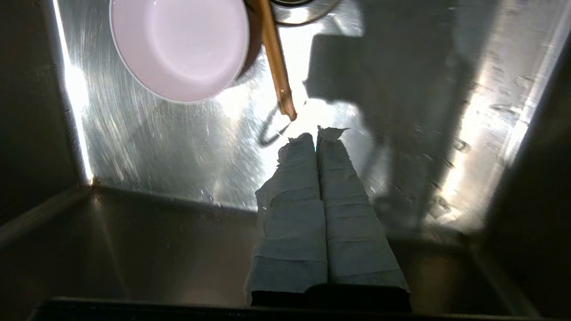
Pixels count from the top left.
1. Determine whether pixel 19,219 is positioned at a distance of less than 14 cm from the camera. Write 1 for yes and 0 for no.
0
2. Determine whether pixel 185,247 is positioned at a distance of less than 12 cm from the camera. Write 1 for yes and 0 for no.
0
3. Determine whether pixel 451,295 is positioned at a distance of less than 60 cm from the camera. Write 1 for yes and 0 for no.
1
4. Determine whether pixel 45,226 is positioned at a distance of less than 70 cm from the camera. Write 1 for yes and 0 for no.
1
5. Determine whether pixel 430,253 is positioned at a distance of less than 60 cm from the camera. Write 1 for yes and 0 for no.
1
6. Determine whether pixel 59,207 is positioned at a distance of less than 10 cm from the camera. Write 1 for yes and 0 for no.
0
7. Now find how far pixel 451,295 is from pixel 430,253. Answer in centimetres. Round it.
That's roughly 4 cm.
